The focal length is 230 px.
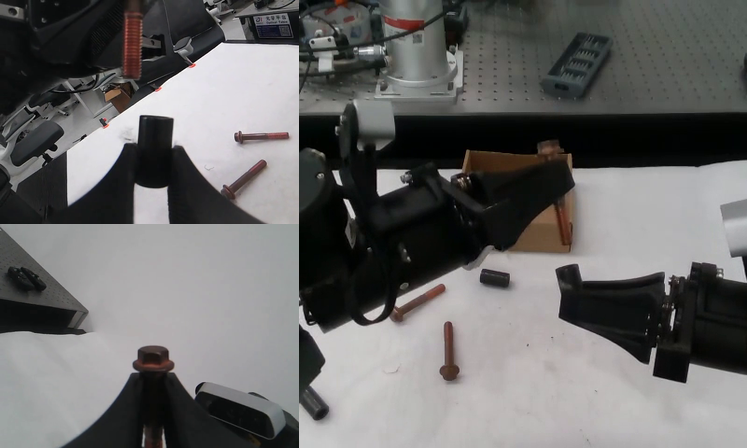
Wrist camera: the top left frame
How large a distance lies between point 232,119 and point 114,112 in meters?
2.345

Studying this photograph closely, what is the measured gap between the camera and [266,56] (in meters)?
0.553

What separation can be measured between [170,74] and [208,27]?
2.270 feet

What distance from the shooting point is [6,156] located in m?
1.597

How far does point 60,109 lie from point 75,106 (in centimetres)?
26.0

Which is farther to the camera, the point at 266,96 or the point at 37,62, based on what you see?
the point at 266,96

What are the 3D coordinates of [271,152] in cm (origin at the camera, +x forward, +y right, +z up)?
(32.6, 16.9, -7.1)

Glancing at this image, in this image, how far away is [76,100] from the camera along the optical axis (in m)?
3.969

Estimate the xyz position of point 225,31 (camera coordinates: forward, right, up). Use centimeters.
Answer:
(298.7, 95.9, 91.9)

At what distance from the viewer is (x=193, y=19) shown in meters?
1.979

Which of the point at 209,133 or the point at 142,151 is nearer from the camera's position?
the point at 142,151

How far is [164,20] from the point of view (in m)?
1.471

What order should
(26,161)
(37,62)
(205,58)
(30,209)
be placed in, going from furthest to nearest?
(26,161) > (205,58) > (30,209) > (37,62)

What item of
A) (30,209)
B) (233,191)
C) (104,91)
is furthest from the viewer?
(104,91)

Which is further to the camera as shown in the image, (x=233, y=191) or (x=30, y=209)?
(x=30, y=209)

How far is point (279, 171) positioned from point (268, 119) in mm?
107

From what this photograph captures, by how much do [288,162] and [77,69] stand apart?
0.950 ft

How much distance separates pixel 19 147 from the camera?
1744mm

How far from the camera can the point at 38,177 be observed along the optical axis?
0.635 m

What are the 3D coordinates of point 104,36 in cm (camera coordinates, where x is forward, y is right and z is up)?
(12.9, -2.7, 3.7)

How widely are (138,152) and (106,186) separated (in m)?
0.032

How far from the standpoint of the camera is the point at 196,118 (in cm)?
48.5

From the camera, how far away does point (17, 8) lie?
13.5 centimetres
